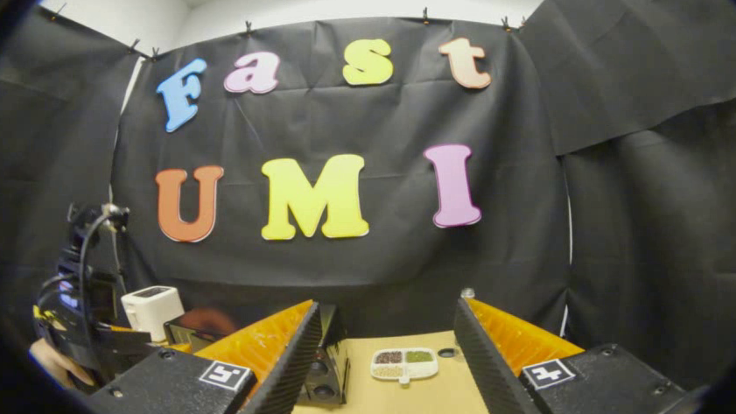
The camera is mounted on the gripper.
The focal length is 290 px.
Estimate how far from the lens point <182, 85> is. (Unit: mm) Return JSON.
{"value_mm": 877}
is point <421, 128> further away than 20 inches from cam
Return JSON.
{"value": true}
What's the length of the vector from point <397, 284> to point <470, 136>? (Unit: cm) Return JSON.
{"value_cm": 60.9}
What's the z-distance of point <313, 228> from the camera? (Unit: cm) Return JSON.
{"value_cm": 89.4}
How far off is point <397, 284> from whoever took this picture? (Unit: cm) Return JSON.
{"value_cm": 85.4}
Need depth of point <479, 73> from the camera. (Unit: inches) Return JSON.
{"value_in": 35.8}
